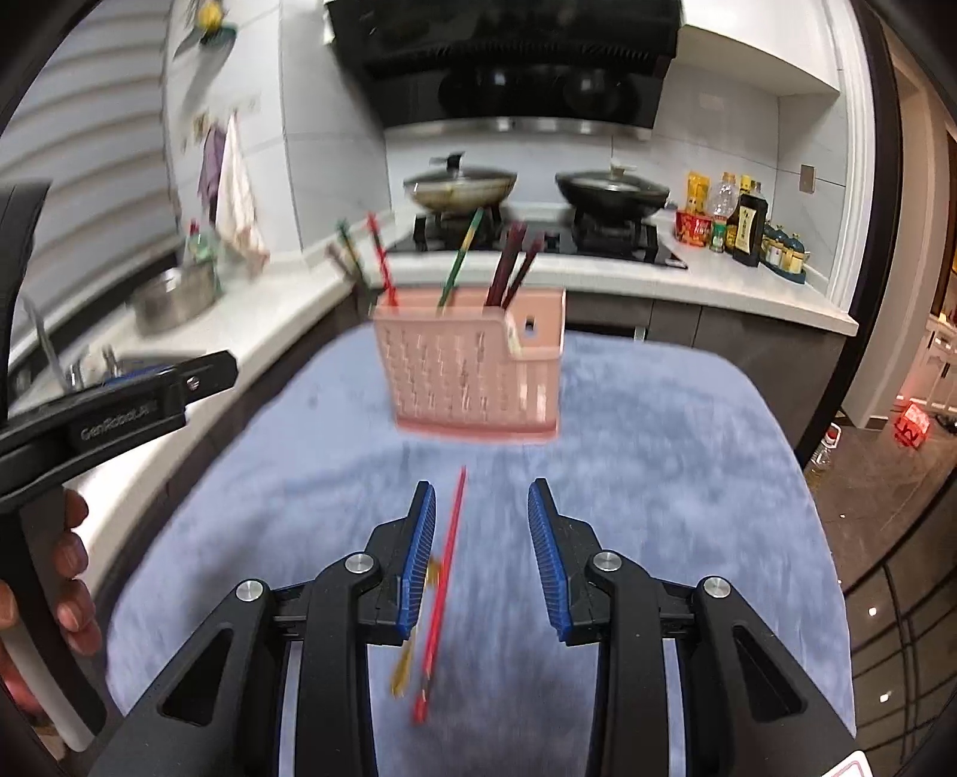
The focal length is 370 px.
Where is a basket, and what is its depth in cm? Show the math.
Pixel: (473, 370)
Endpoints: (381, 360), (559, 365)
Size in pixels = sqrt((559 - 381)**2 + (365 - 360)**2) = 178 px
Actual size ~ 18.0 cm
Depth = focal length * actual size / size in pixels = 370 * 18.0 / 178 = 37.4 cm
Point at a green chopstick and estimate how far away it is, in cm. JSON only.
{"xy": [477, 219], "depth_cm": 33.8}
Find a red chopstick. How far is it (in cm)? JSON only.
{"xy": [420, 707], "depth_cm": 18.3}
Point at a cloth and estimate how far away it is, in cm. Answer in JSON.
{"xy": [669, 452], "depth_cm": 35.3}
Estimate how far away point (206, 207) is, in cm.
70.6
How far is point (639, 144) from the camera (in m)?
0.93
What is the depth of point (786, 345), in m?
0.69
